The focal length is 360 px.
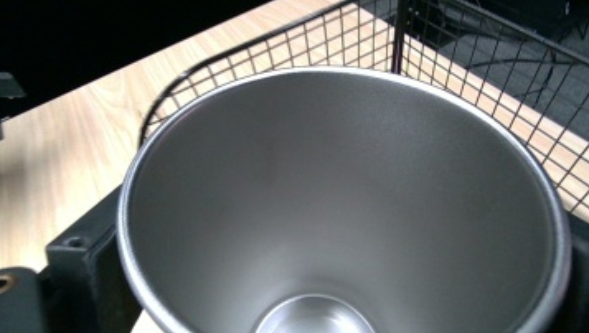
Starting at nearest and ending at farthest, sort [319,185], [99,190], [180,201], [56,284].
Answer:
[56,284]
[180,201]
[319,185]
[99,190]

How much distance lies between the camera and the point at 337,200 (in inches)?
4.48

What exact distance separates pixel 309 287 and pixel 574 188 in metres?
0.280

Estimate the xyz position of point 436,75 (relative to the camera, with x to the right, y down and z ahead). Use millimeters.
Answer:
(156, -101, 400)

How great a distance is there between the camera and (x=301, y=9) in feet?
1.702

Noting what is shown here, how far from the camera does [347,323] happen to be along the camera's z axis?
0.397ft

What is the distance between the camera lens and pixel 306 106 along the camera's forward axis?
0.324 ft

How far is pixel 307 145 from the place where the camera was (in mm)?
104

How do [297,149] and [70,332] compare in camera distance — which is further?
[297,149]

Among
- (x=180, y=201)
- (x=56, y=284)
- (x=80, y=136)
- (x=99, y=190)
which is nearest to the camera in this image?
(x=56, y=284)

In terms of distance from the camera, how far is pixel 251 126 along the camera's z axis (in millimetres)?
97

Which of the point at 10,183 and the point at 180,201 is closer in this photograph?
the point at 180,201

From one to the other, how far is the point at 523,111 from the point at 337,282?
322mm

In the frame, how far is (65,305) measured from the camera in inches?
2.34

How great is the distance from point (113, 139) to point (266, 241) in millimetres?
364

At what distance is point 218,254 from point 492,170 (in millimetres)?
71

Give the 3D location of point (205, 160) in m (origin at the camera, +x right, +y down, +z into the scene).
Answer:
(-0.023, -0.001, 0.090)

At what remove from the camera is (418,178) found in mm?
98

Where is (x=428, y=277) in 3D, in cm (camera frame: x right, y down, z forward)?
(3.6, 3.0, 9.8)

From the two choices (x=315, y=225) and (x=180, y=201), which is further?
(x=315, y=225)

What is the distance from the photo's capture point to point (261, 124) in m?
0.098

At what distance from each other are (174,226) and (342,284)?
0.067 metres

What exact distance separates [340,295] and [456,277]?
1.83 inches
